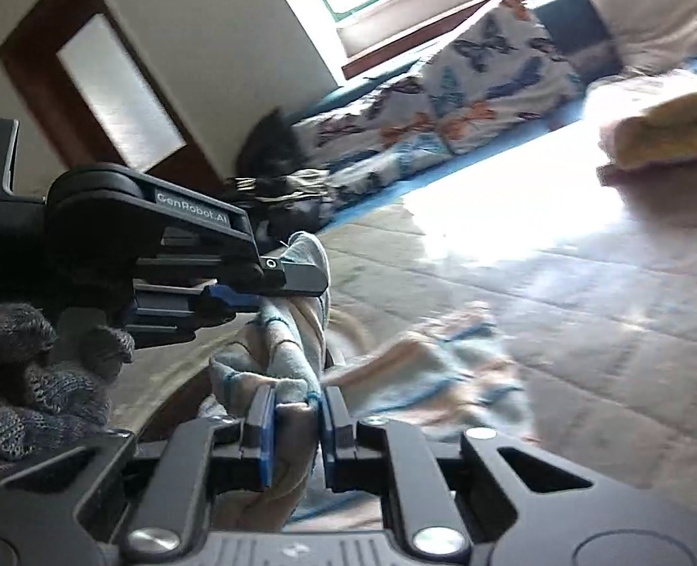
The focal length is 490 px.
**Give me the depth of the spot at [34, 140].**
The camera is 243.5 centimeters from the spot at [34, 140].

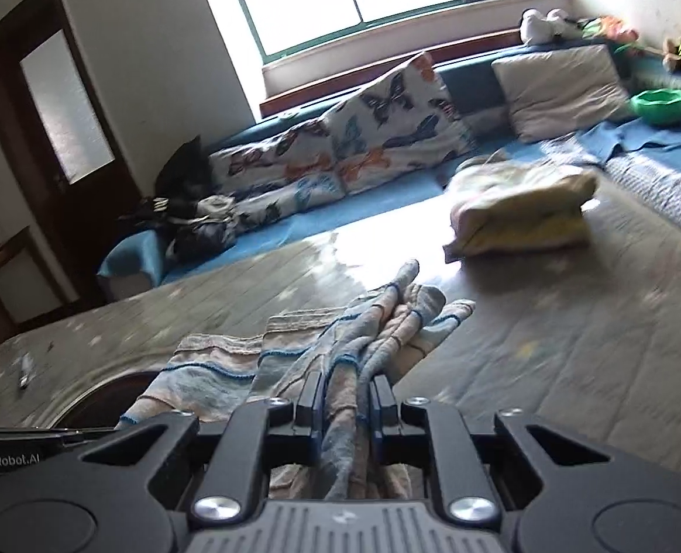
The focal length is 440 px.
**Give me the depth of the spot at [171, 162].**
The camera is 204.7 centimeters from the spot at [171, 162].

